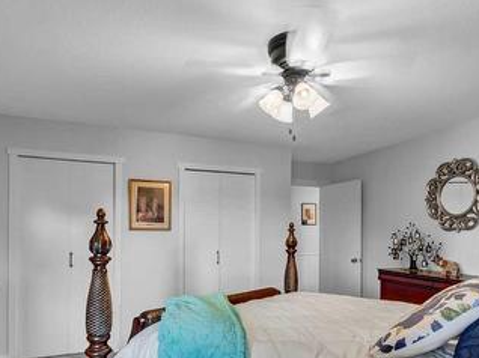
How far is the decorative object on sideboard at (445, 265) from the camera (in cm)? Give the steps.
Endpoints: (434, 261), (460, 273)
Physical size ≈ 27.3 cm
Size in the image = √((460 - 434)² + (273 - 261)²) = 29 px
Focal length ≈ 370 px
Distance from the camera = focal length × physical size / size in the image = 370 × 27.3 / 29 = 348.3 cm
